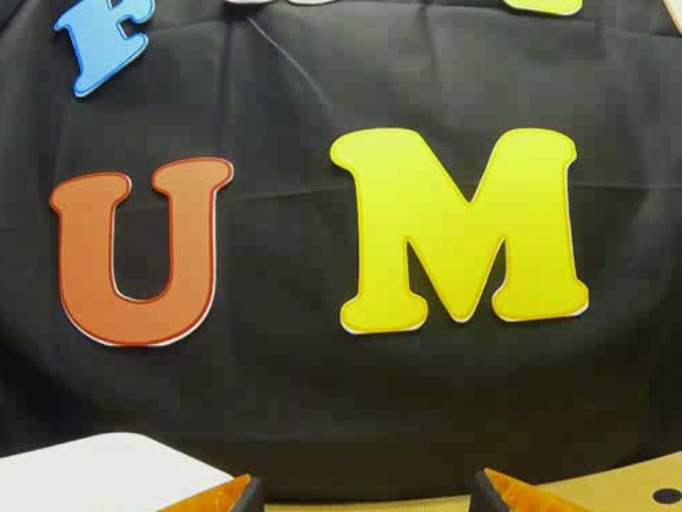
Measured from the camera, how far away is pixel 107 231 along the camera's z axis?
1.871 ft

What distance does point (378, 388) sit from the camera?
0.533m

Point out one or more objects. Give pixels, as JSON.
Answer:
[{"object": "white garbage bin", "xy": [90, 492]}]

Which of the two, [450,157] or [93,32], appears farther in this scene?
[93,32]

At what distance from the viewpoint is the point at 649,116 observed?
541 millimetres

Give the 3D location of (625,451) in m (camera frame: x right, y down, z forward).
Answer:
(0.459, 0.348, 0.527)

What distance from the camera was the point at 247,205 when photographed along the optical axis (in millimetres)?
566

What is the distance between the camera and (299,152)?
572mm

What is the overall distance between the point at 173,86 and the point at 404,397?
622 millimetres

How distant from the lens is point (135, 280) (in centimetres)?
55.8

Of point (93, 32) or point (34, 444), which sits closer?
point (34, 444)

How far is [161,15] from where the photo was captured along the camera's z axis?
62.4cm

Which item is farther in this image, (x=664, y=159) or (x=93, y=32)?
(x=93, y=32)

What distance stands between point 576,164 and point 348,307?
0.400 metres

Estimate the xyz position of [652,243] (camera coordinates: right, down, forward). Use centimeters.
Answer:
(45.8, -3.4, 52.7)

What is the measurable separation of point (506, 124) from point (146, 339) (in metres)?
0.601

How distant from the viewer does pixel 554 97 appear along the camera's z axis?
1.865 feet

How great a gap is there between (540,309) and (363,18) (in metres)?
0.562
